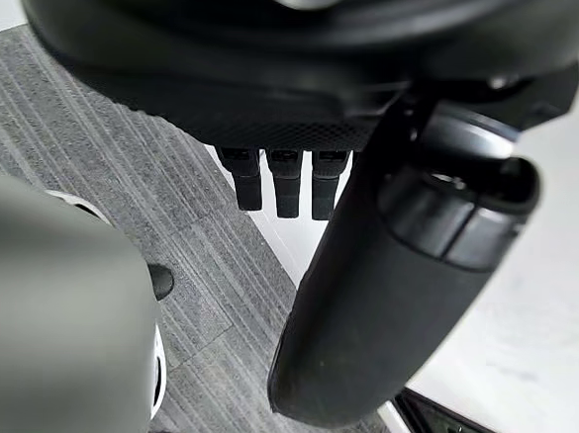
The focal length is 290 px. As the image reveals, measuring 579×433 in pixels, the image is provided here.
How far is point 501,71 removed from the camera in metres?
0.043

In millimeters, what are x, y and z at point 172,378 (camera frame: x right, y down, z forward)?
(-211, 294, 530)

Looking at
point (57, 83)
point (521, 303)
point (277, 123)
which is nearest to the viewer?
point (277, 123)

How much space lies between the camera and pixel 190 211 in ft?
1.929

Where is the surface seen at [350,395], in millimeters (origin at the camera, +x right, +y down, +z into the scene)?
(12, 36, 57)

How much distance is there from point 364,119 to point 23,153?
652 millimetres

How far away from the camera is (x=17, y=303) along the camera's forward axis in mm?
112

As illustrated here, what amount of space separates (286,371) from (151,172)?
589 mm

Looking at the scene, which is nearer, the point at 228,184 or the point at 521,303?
the point at 521,303

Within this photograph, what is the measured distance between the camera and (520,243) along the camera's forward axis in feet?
0.547

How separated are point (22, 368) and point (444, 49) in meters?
0.146

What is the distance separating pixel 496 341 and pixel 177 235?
0.520 metres

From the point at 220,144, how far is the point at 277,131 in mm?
20

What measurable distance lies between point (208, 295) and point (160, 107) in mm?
551

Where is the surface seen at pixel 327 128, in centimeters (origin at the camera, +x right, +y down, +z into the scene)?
(0.9, -2.1, 7.1)

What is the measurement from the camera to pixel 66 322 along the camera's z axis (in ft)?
0.405

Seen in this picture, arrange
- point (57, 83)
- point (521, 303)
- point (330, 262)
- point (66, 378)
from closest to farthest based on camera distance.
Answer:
point (330, 262), point (66, 378), point (521, 303), point (57, 83)

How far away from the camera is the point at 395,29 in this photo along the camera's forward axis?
0.040 m

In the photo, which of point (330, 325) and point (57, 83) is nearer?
point (330, 325)

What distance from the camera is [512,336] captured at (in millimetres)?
206

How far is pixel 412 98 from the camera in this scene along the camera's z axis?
0.046m

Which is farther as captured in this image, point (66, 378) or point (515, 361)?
point (515, 361)

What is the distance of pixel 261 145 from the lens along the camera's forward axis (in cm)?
8.4
